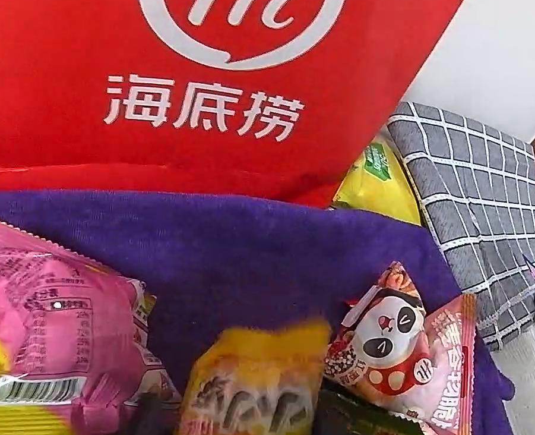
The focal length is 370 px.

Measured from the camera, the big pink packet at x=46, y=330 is 3.6 inches away.
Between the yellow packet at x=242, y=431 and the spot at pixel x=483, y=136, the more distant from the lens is the spot at pixel x=483, y=136.
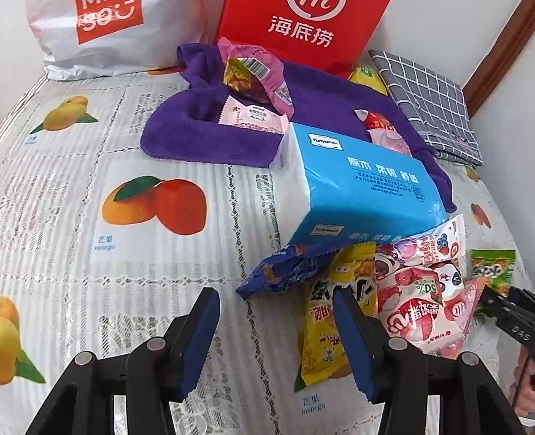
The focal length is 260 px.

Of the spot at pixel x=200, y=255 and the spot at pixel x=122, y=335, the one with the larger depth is the spot at pixel x=200, y=255.
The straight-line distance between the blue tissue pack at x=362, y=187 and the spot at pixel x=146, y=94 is 10.1 inches.
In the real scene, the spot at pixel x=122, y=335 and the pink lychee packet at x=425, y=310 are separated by 8.1 inches, point to point.
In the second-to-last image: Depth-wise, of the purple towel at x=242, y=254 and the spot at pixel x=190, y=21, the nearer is the spot at pixel x=190, y=21.
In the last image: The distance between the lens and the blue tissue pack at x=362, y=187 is 6.8 inches.
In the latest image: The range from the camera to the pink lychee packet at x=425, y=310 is 6.2 inches.
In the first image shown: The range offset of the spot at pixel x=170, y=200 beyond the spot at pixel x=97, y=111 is 1.7 inches.
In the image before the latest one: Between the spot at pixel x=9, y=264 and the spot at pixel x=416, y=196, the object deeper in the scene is the spot at pixel x=416, y=196.
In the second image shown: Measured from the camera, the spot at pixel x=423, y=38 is 16.1 inches away.
